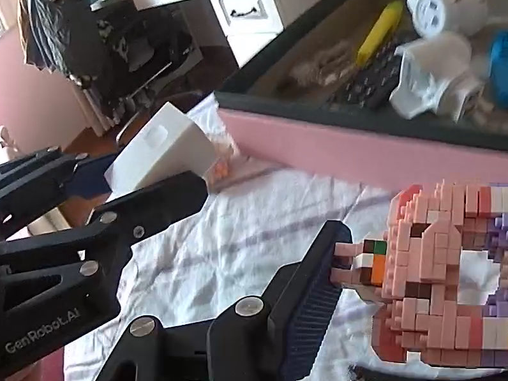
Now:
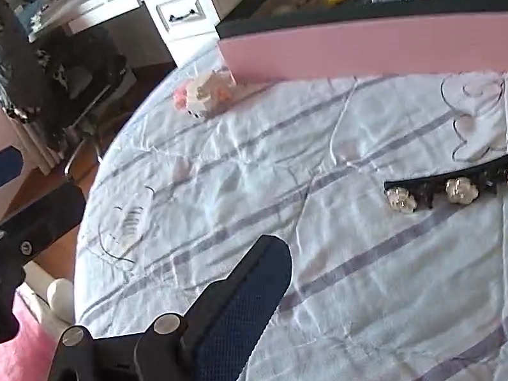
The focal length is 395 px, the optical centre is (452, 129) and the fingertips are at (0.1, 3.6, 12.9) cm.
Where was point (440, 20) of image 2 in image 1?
[467, 154]
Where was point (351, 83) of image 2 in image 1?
[354, 194]
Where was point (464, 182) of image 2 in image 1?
out of view
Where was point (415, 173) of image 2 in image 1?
[388, 361]
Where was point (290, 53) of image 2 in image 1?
[292, 143]
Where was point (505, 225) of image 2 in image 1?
out of view
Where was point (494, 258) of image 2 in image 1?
out of view
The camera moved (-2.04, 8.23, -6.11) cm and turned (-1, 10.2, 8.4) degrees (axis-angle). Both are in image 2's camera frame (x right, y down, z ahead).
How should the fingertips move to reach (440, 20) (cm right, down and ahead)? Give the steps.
In image 1: (467, 154)
Lens distortion: small
Without the rotation = (467, 154) rotated by (1, -10.2, -8.4) degrees = (400, 150)
Shift in y = 150 - 20 = 130 px
Pixels from centre = 150 - 129 = 21 px
Depth = (focal length * move down - pixels from centre * move ahead) / shift = (395 * 8.23 - 21 * (-6.11)) / 130 = (3250.85 - (-128.31)) / 130 = 3379.16 / 130 = 26.0 cm
Right of the camera: about -0.8 cm
Down from the camera: about -7.4 cm
Offset = (right, down, depth) - fingertips = (-0.8, -7.4, 26.0) - (0.1, 3.6, 12.9) = (-0.9, -11.0, 13.1) cm
Would the fingertips close on that exact spot? no
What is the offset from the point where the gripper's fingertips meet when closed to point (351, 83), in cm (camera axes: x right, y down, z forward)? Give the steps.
In image 1: (354, 194)
Lens distortion: small
Without the rotation = (354, 194) rotated by (1, -10.2, -8.4) degrees = (287, 210)
Shift in y = 210 - 83 = 127 px
Pixels from centre = 210 - 129 = 81 px
Depth = (focal length * move down - pixels from centre * move ahead) / shift = (395 * 8.23 - 81 * (-6.11)) / 127 = (3250.85 - (-494.91)) / 127 = 3745.76 / 127 = 29.5 cm
Right of the camera: about -7.7 cm
Down from the camera: about -3.5 cm
Offset = (right, down, depth) - fingertips = (-7.7, -3.5, 29.5) - (0.1, 3.6, 12.9) = (-7.8, -7.1, 16.6) cm
Would the fingertips close on that exact spot? no
